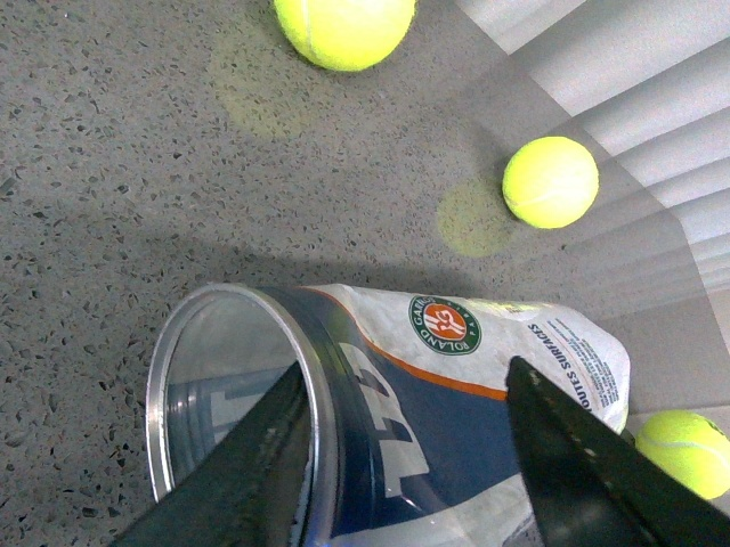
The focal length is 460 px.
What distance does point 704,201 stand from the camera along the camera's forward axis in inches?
28.94

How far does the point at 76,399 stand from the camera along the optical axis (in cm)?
11.7

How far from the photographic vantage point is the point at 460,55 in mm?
385

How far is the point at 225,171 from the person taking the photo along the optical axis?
6.83 inches

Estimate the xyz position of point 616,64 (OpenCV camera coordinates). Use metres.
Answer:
(0.274, -0.235, 0.490)

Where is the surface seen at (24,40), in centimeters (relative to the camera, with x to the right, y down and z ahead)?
(-10.3, -7.3, 13.8)

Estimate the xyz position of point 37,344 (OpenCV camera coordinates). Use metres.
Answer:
(-0.084, 0.017, 0.115)

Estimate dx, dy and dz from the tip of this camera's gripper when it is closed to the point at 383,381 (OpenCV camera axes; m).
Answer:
(-0.004, 0.005, 0.017)

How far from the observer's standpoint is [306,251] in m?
0.190

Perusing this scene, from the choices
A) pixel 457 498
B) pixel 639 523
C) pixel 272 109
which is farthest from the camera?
pixel 272 109

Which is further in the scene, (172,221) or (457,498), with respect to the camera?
(172,221)

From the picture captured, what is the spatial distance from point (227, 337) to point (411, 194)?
155 mm

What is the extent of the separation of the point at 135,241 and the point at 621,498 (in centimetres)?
13.9

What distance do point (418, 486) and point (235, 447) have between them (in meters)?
0.047

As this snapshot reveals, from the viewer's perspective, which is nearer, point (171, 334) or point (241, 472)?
point (241, 472)

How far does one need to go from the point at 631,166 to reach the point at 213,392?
70.8cm

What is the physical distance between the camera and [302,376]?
0.093 meters

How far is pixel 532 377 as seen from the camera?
95mm

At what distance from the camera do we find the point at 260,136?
19.3 cm

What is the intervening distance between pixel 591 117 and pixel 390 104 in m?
0.417

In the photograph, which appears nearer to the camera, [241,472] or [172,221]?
[241,472]

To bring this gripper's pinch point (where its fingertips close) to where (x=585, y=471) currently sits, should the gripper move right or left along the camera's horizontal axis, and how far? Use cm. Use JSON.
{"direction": "right", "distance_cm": 2.8}

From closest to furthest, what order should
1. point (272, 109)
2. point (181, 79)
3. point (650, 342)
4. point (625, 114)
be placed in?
point (181, 79) < point (272, 109) < point (650, 342) < point (625, 114)

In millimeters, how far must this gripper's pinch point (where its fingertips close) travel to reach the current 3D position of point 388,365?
28

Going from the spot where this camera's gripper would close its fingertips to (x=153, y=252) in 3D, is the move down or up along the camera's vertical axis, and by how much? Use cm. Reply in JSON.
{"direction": "up", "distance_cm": 3.0}

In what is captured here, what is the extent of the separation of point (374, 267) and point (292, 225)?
0.048 metres

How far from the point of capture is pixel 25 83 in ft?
0.439
